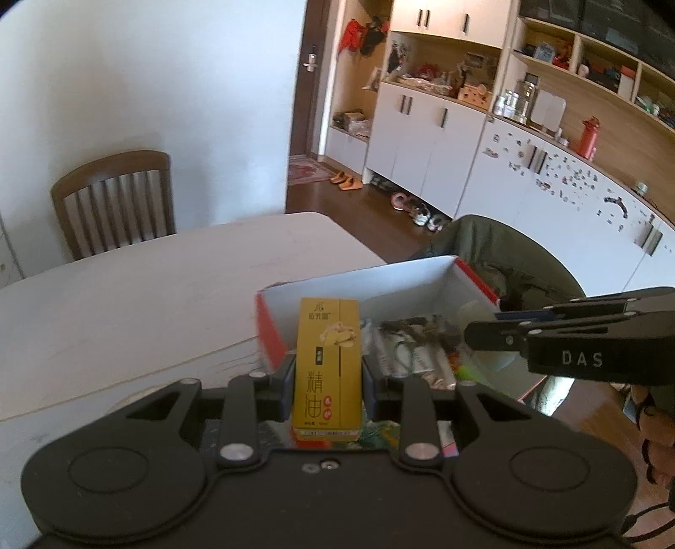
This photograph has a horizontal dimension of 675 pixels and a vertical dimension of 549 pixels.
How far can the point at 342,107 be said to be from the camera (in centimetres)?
270.6

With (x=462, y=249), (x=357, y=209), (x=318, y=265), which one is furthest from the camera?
(x=357, y=209)

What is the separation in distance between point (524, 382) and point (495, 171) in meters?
1.731

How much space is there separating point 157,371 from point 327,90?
294.1 centimetres

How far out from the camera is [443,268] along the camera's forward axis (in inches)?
16.66

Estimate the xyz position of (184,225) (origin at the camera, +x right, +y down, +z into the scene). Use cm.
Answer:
(-63.1, -26.9, 122.6)

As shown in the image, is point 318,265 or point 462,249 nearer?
point 318,265

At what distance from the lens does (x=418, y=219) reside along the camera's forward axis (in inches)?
88.52

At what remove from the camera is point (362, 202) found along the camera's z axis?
8.054 feet

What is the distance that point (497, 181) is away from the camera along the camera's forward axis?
165.7 cm

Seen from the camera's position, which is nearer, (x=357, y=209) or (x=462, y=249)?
(x=462, y=249)

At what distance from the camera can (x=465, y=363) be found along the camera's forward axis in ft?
1.328

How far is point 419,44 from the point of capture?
6.393ft

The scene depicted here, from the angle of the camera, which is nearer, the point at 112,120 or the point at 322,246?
the point at 322,246

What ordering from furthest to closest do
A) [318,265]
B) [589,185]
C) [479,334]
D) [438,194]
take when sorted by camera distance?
[438,194] > [589,185] > [318,265] > [479,334]

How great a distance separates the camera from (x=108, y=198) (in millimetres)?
866

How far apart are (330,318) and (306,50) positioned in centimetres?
308.4

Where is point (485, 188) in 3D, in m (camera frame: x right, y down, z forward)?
(0.958, -0.630, 1.748)

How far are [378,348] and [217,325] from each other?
0.706 feet

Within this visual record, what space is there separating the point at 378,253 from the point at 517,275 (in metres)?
1.299

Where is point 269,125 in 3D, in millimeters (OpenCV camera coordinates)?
(-260, -672, 1160)

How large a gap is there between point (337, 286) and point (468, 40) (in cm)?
206.4

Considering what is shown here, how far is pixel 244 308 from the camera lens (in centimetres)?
43.9
